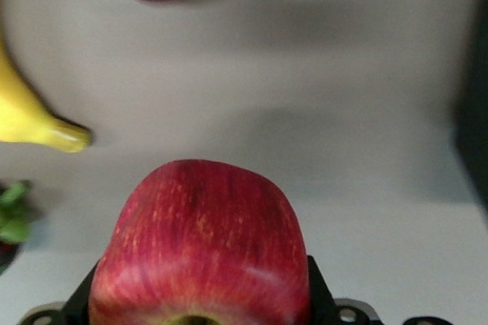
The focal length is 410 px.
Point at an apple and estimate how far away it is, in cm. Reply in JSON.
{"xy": [201, 283], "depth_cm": 11.1}
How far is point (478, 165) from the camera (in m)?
0.197
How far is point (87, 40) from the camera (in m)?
0.238
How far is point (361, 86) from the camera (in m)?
0.230
